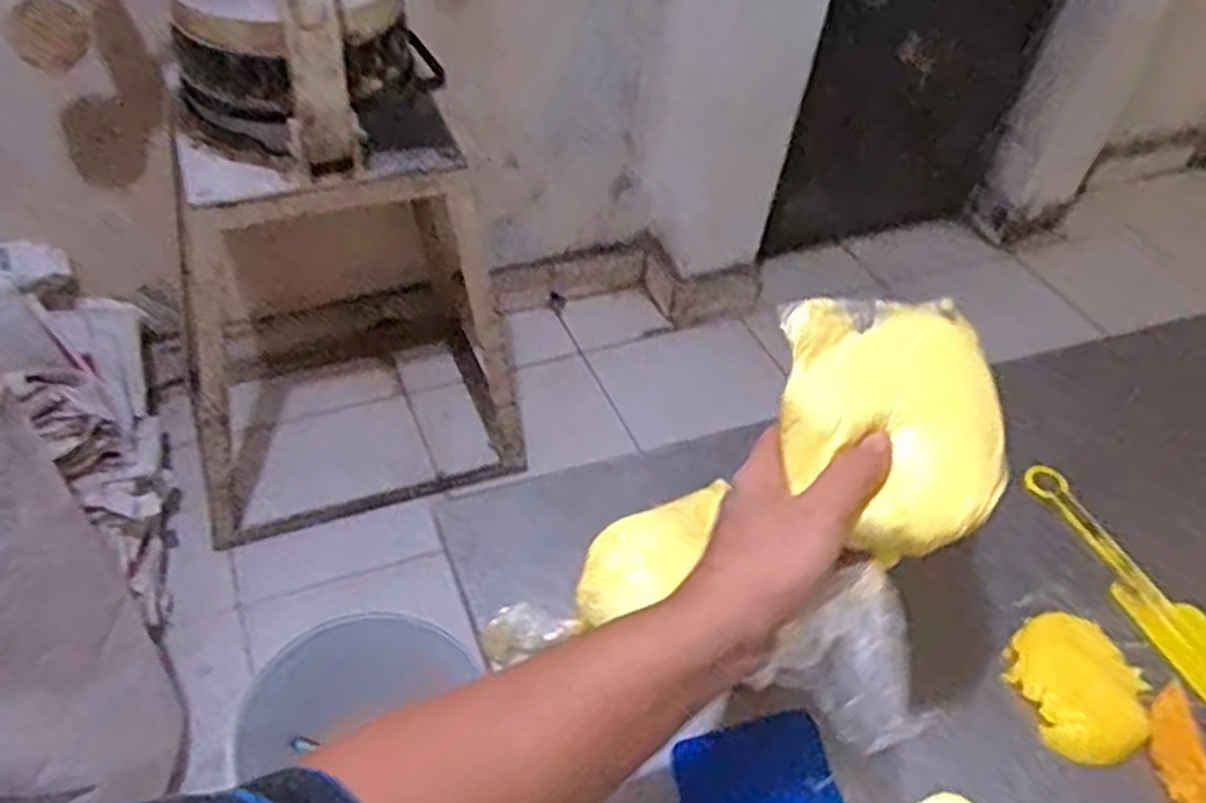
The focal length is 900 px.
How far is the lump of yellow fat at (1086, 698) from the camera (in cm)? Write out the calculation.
Opposite edges: (1078, 616), (1078, 765)
Real span: about 9.2 cm
Span in pixels = 765 - 616 = 149 px
Depth = focal length * real span / span in pixels = 900 * 9.2 / 149 = 55.6 cm
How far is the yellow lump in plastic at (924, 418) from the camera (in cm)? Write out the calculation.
Opposite edges: (893, 301), (893, 566)
Real span: about 13.0 cm
Span in pixels = 566 - 301 = 265 px
Depth = focal length * real span / span in pixels = 900 * 13.0 / 265 = 44.2 cm
